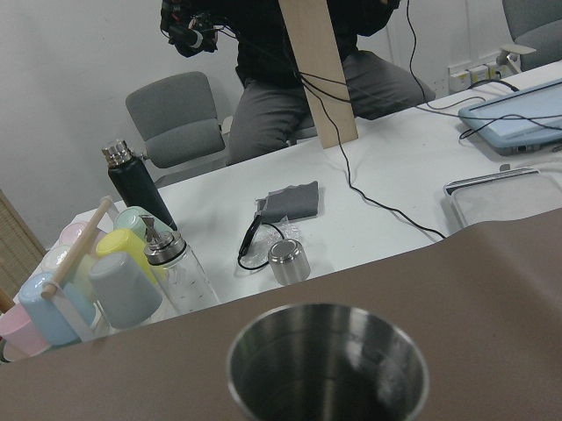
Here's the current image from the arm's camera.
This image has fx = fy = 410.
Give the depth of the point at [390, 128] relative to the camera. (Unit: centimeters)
Estimated at 101.1 cm.
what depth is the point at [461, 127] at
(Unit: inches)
Around 35.4 in.
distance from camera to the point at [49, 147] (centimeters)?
Roughly 228.8 cm.
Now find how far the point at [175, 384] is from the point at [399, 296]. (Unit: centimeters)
It comes to 23.7 cm.
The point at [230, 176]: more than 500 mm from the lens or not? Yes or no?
yes
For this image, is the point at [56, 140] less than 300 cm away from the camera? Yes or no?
yes
